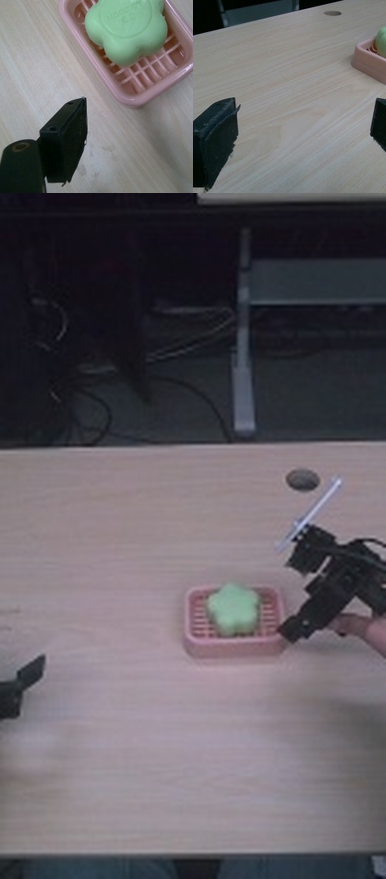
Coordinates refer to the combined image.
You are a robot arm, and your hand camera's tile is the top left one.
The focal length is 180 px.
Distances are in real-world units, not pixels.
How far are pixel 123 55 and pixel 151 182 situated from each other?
0.401 feet

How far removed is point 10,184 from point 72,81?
0.141 metres

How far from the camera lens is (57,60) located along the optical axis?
19.2 cm

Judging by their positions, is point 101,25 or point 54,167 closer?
point 54,167

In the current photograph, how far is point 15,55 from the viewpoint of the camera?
0.667ft

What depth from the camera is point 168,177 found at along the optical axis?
0.520 ft

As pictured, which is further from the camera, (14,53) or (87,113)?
(14,53)

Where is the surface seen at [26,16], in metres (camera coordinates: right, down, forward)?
(-0.074, -0.087, 0.204)

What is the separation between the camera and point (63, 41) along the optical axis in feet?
0.630

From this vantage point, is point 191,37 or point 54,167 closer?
point 54,167

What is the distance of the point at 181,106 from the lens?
0.524 ft

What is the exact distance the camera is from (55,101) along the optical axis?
0.189m

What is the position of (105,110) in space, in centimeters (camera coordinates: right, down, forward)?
(0.9, 1.4, 17.7)

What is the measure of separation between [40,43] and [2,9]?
61 millimetres

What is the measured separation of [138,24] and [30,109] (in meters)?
0.137

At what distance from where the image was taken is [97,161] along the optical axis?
0.175 meters

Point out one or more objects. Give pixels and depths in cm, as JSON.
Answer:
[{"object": "pink dish", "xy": [164, 79], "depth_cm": 13.6}, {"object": "green soap", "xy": [127, 28], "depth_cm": 12.5}]

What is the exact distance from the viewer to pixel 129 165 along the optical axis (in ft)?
0.551
